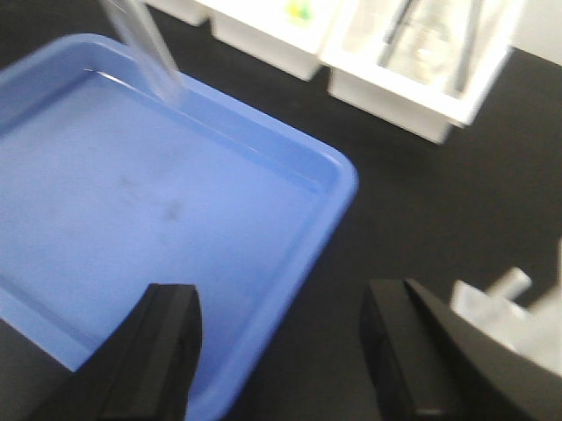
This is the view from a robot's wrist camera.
how much further is point (494, 139) than point (158, 385) from the cam
=> around 413 millimetres
What depth would a depth sensor at the camera report for point (204, 13)?
=> around 546 millimetres
Which one is closer to the lens, point (125, 210) or point (134, 28), in this image?
=> point (134, 28)
Is the distance from the camera to point (73, 274) smaller than the distance from the camera to point (284, 219)?
=> yes
Measure the straight-line distance from point (158, 385) to point (204, 13).
=> around 545 millimetres
